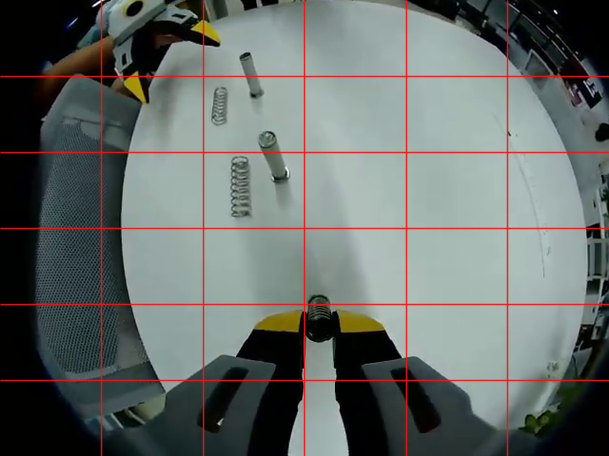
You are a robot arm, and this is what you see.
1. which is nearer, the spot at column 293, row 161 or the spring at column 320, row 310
The spring at column 320, row 310.
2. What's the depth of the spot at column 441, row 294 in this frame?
147 mm.
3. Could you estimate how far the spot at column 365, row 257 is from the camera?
154 mm.
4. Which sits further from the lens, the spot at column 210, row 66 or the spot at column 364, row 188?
The spot at column 210, row 66.
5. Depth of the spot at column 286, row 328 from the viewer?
86 mm.
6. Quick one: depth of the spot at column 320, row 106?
182 mm.
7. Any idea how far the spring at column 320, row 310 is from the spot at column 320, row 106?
187 mm.
